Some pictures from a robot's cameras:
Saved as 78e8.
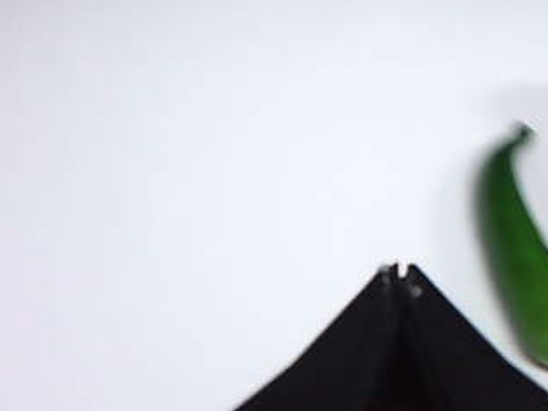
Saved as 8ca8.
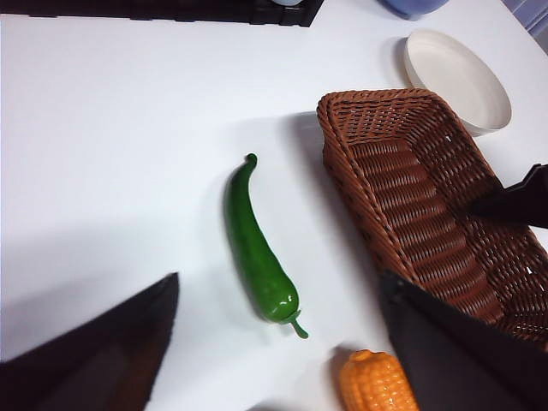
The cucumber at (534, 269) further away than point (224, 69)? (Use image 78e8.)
No

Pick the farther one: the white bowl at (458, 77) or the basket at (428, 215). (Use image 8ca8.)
The white bowl

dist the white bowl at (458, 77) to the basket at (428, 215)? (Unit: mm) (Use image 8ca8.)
332 millimetres

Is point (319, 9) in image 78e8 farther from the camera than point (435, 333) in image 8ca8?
Yes

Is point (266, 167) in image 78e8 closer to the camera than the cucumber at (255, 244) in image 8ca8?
No

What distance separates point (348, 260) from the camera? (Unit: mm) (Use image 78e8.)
387 millimetres

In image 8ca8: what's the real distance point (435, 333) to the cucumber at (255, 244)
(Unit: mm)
220 millimetres

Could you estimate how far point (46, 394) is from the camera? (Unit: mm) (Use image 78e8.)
327 millimetres

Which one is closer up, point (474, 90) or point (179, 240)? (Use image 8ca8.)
Point (179, 240)

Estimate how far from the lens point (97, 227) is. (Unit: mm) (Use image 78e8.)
379 millimetres

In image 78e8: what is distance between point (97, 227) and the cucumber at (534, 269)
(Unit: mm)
200 millimetres

